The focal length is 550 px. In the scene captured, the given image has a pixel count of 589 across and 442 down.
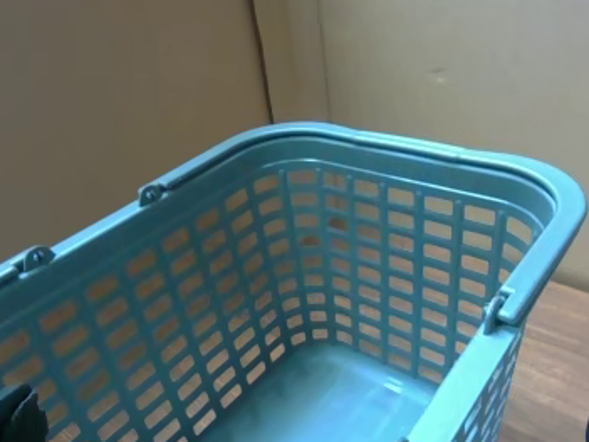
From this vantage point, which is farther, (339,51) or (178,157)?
(339,51)

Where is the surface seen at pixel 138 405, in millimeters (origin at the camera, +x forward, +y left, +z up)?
(468, 132, -157)

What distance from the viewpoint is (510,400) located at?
546mm

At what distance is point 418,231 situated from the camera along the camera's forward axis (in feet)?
1.518

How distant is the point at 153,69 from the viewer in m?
0.615

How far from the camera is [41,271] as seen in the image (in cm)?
37.3

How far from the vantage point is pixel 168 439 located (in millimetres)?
487

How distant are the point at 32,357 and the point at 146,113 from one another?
0.326m

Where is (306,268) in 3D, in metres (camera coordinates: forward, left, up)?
(0.561, -0.013, -0.048)

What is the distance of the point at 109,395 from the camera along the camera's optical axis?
1.451 ft

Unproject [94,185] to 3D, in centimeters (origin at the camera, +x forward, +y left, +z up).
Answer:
(59.8, 21.6, 3.8)

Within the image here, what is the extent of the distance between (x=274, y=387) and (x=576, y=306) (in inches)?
15.00

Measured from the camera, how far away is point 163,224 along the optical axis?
0.443m

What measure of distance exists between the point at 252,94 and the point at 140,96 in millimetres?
170

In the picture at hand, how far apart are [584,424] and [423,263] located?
0.234 metres

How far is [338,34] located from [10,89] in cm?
41.8

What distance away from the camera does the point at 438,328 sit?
494 millimetres

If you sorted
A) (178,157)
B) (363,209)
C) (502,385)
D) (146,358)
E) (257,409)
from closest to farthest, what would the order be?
(502,385) → (146,358) → (363,209) → (257,409) → (178,157)

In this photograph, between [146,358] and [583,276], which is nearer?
[146,358]

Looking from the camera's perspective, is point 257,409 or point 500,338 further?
point 257,409

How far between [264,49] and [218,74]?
0.077 m

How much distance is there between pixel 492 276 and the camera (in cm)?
42.9

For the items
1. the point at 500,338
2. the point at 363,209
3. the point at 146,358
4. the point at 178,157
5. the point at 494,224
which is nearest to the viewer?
the point at 500,338
